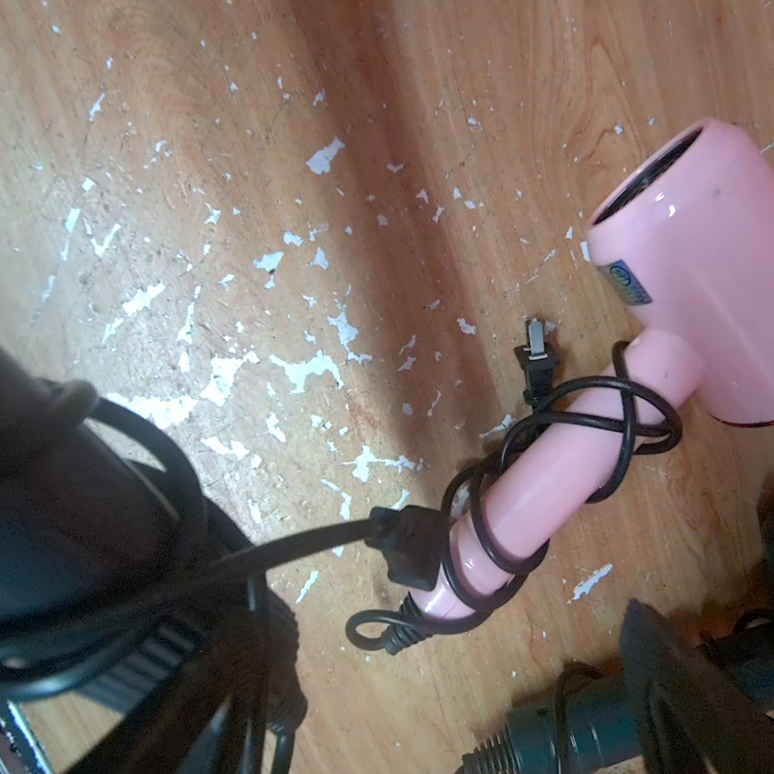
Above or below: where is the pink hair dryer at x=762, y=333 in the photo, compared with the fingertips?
above

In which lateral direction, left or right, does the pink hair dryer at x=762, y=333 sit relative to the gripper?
right

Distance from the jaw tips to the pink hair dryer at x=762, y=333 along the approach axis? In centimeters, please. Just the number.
11

